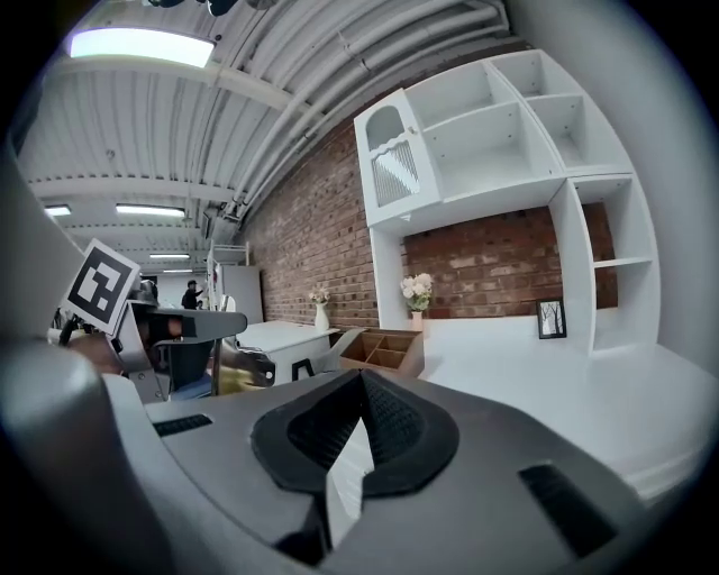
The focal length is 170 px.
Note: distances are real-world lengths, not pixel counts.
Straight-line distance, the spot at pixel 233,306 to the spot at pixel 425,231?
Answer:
It's about 0.87 m.
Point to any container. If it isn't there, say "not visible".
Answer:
387,350
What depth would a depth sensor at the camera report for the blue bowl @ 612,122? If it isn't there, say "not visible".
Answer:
not visible
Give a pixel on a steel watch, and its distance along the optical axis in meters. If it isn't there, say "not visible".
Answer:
not visible
